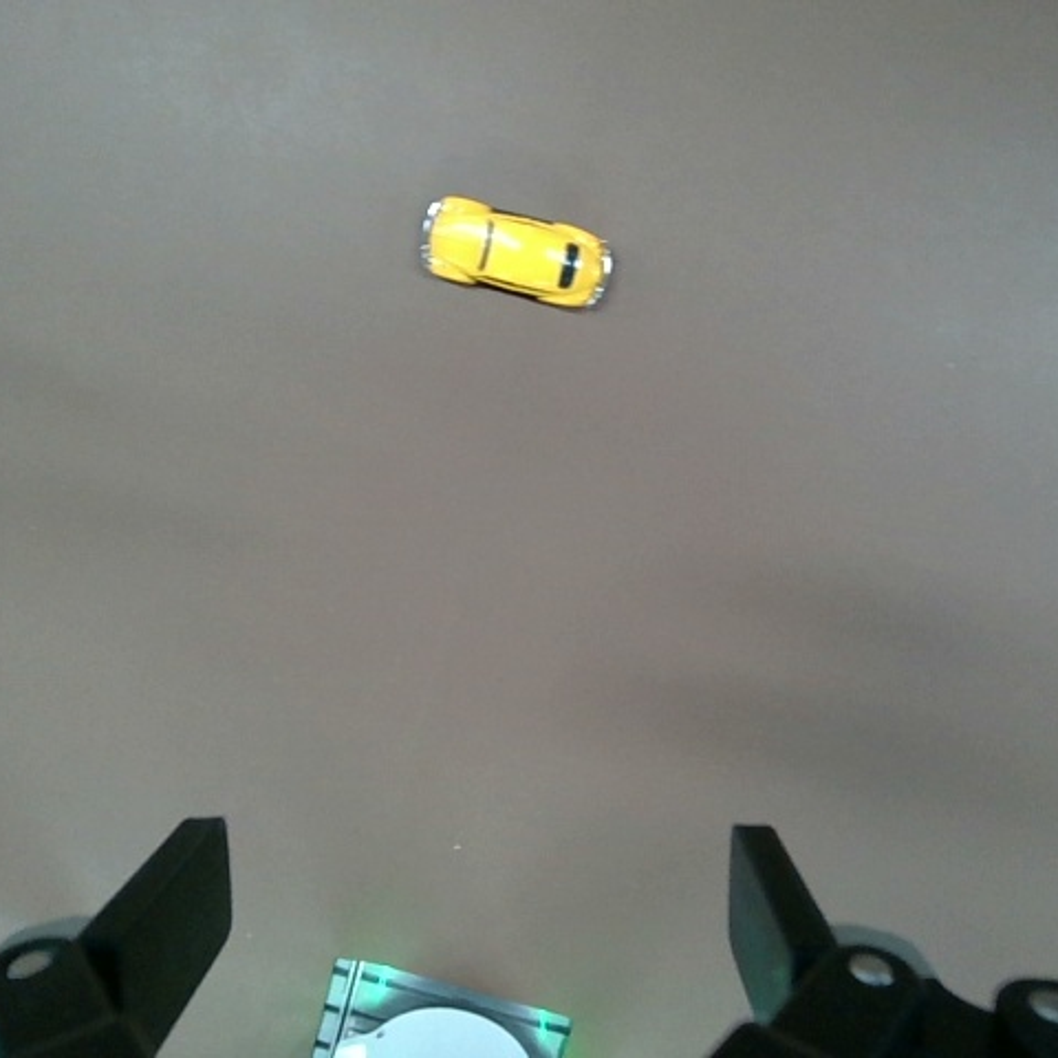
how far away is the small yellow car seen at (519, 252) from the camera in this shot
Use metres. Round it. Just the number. 0.50
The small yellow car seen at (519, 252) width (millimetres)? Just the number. 43
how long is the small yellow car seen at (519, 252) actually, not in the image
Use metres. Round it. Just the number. 0.11
